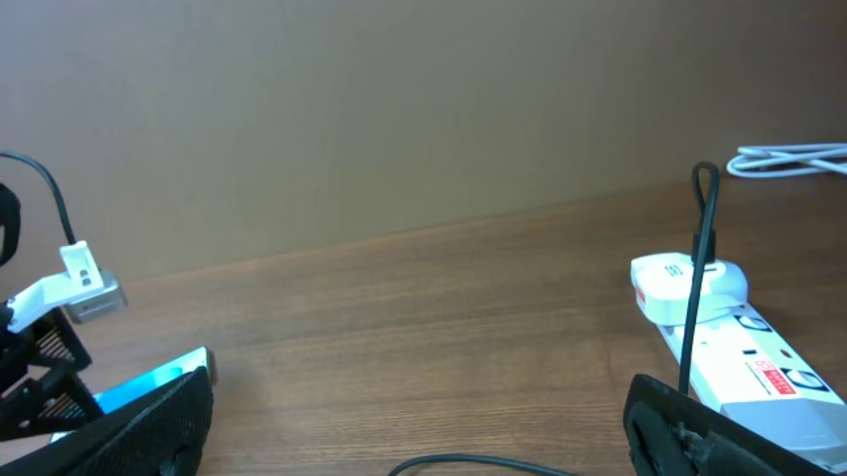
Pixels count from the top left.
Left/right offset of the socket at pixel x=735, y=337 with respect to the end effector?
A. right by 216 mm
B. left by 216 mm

A.

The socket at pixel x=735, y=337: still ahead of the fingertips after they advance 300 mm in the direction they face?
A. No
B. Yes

A.

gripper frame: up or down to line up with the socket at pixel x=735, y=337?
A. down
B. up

A.

